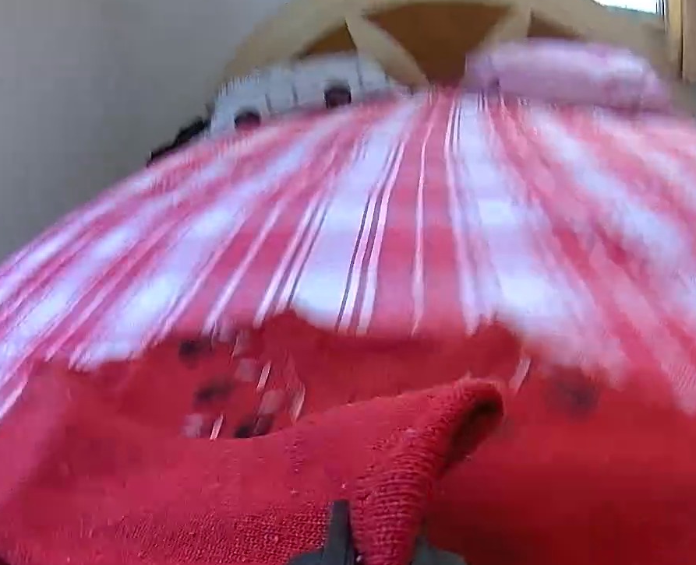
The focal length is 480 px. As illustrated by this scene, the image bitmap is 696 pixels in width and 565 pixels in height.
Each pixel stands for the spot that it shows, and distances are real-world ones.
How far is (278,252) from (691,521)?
1.372 ft

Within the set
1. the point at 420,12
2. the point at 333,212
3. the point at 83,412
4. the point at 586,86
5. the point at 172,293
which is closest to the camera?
the point at 83,412

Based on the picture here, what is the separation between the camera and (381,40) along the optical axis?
64.54 inches

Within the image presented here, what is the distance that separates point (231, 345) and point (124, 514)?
0.567 feet

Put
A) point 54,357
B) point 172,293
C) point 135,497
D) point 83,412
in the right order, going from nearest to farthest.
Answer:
point 135,497
point 83,412
point 54,357
point 172,293

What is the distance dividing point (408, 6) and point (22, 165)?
58.53 inches

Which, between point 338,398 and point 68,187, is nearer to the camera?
point 338,398

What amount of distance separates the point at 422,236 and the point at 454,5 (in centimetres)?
147.1

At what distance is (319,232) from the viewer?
51.0 centimetres

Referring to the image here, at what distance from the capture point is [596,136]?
835mm

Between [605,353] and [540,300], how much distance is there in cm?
7.7

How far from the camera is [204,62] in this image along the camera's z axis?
1.795 meters

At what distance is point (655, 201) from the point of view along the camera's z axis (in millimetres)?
512

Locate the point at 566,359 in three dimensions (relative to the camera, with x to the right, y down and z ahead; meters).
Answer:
(0.130, 0.042, 0.264)

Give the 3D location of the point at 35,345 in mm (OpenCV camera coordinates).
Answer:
(-299, 43, 388)

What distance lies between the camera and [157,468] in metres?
0.202

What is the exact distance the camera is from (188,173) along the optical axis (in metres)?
0.917

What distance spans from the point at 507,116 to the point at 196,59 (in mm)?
1364

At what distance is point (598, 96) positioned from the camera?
44.97 inches

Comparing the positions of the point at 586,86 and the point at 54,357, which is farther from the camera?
the point at 586,86

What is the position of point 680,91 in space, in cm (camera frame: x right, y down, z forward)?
(119.3, -79.9, 138.5)

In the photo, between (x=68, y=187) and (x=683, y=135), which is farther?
(x=68, y=187)

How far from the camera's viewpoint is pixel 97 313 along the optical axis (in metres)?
0.428
